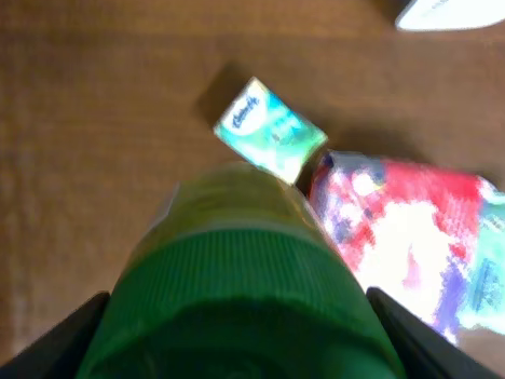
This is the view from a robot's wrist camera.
how long is the thing, the mint-green packet seen at column 264, row 131
Answer in cm.
7.2 centimetres.

Does the mint-green packet seen at column 264, row 131 fit in 3 centimetres of space side to side?
No.

